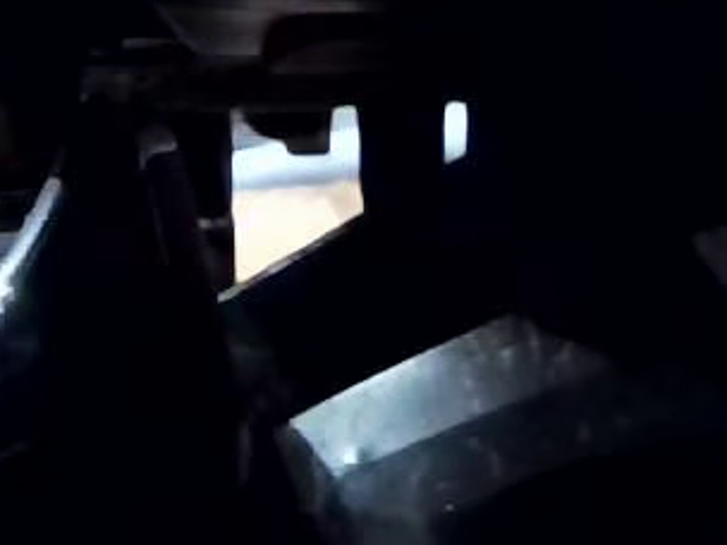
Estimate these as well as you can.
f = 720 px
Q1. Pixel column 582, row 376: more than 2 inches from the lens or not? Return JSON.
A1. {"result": true}

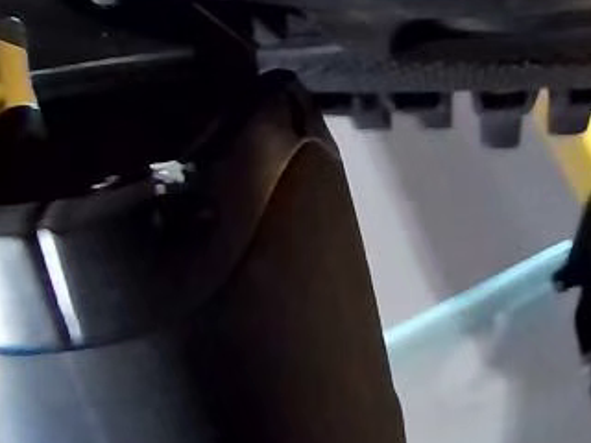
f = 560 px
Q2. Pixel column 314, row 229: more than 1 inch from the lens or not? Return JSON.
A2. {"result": true}

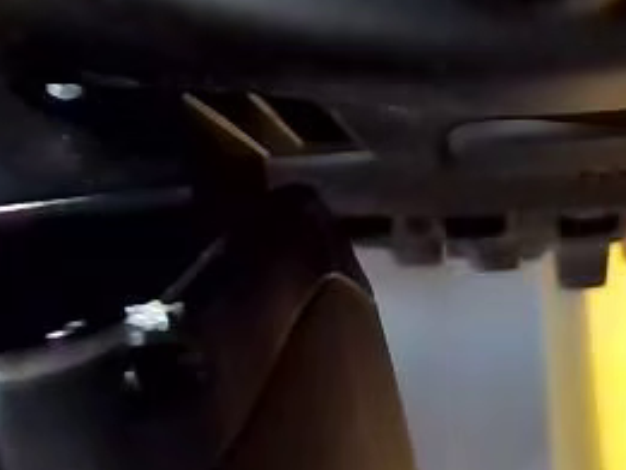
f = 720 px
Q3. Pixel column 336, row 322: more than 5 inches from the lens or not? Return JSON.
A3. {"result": false}

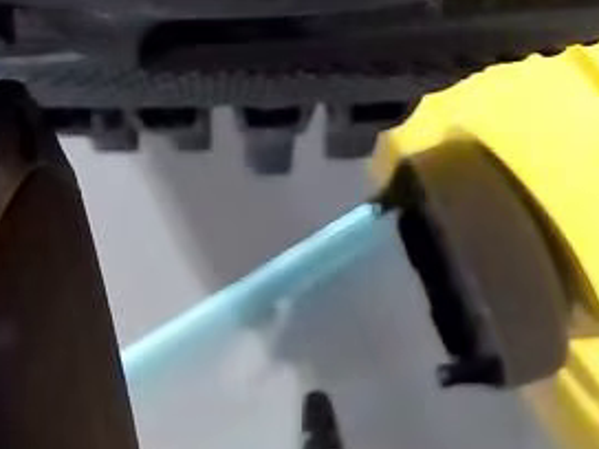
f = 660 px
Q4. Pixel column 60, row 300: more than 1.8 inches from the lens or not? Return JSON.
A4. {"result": true}

